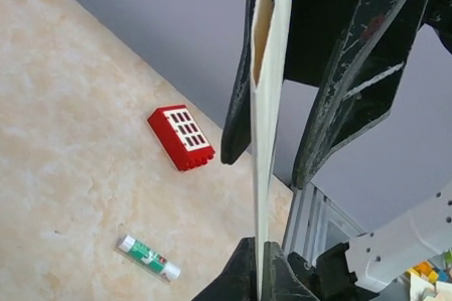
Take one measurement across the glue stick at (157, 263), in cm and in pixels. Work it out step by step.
Real size: about 8.5 cm
Opposite edges: (121, 239), (178, 277)
Apparent size = sqrt((178 - 121)^2 + (277 - 239)^2) = 69 px
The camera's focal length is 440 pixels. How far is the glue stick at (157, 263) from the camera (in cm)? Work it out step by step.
Distance from the camera = focal length * real size / apparent size = 440 * 8.5 / 69 = 54.2 cm
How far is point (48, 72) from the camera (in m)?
0.590
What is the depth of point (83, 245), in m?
0.497
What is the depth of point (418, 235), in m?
0.522
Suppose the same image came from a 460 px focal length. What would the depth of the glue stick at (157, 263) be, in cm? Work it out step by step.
Distance from the camera = focal length * real size / apparent size = 460 * 8.5 / 69 = 56.7 cm
